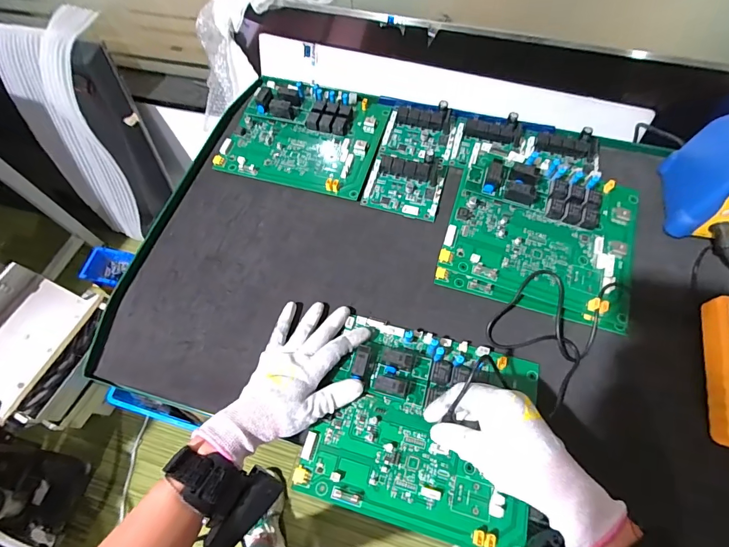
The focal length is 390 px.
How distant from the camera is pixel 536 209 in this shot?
17.12 inches

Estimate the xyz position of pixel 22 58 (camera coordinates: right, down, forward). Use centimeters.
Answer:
(-85.0, -53.4, 95.9)

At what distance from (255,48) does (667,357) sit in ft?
3.092

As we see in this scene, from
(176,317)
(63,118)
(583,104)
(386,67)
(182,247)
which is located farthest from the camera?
(63,118)

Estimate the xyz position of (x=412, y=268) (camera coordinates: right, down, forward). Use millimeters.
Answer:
(58, -6, 463)

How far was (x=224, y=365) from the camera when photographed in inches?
15.91

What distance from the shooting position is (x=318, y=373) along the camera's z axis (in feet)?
1.181

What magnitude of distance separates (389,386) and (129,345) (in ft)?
0.926

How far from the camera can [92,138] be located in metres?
1.111

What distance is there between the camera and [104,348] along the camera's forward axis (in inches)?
16.29

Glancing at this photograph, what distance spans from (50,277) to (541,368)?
160.7cm

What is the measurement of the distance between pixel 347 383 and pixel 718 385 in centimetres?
34.7

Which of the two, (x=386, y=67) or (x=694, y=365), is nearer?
(x=694, y=365)

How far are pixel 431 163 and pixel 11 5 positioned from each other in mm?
1451

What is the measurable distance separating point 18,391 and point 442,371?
3.374 ft

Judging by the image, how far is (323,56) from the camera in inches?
33.40

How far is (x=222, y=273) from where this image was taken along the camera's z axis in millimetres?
455

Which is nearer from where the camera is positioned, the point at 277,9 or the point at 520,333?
the point at 520,333

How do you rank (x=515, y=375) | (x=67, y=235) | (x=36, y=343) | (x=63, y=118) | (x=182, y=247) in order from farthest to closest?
(x=67, y=235) > (x=63, y=118) > (x=36, y=343) > (x=182, y=247) > (x=515, y=375)

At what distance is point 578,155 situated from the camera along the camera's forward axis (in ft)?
1.660

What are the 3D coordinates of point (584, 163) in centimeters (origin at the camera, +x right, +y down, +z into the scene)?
(28.5, -14.3, 50.2)

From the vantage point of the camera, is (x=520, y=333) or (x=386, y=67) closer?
(x=520, y=333)

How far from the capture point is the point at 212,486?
0.288 meters
